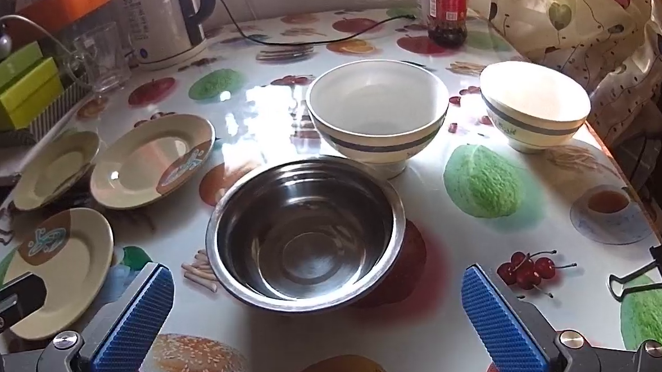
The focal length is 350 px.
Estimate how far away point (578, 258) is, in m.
0.198
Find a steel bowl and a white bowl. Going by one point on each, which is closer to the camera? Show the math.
Steel bowl: pixel (307, 234), depth ≈ 25.6 cm
White bowl: pixel (379, 112), depth ≈ 29.2 cm
Depths: 25.6 < 29.2
Answer: steel bowl
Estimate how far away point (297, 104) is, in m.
0.404
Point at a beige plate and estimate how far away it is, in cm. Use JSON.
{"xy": [157, 155], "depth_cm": 35.1}
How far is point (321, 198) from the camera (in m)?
0.261
